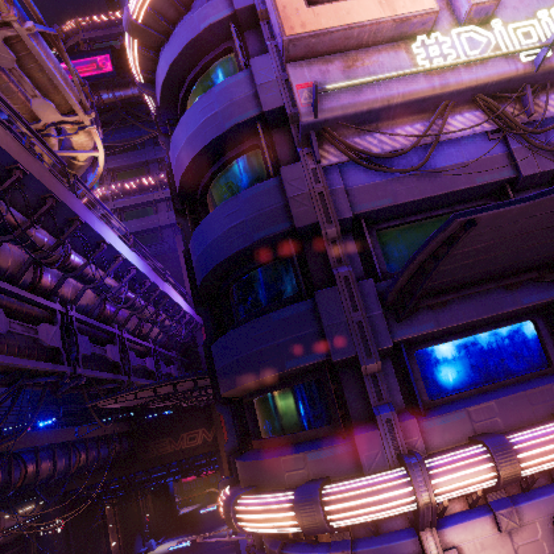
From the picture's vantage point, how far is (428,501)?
700 centimetres

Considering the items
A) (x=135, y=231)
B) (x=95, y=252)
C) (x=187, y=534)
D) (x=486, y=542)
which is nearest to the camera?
(x=486, y=542)

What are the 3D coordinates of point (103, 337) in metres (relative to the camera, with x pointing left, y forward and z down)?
(7.70, 19.35, 2.76)

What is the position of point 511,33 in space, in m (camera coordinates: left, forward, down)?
(-5.29, 9.53, -5.45)

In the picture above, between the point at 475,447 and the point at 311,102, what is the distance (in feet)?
25.2

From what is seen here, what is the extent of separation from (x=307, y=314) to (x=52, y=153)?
10.2m

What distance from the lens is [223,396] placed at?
37.8 ft

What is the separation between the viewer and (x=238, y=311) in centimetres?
1128

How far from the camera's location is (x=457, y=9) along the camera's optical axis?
9.59 m

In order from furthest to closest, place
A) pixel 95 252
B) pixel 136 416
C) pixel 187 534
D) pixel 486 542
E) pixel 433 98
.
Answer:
1. pixel 187 534
2. pixel 136 416
3. pixel 95 252
4. pixel 433 98
5. pixel 486 542

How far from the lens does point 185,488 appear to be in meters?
77.9

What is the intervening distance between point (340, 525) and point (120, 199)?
43305 millimetres

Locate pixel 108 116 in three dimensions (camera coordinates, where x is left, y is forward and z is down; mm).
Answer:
(17781, 47841, -16899)

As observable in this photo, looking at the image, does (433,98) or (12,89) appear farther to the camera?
(12,89)

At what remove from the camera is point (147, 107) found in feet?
158

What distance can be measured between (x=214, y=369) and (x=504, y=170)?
908 cm

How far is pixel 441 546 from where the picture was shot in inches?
286

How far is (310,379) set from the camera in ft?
30.1

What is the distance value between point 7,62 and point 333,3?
11.4m

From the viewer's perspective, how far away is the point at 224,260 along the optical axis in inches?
409

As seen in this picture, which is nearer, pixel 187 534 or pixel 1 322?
pixel 1 322

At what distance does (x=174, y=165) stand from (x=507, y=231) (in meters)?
9.45

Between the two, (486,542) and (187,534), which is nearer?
(486,542)
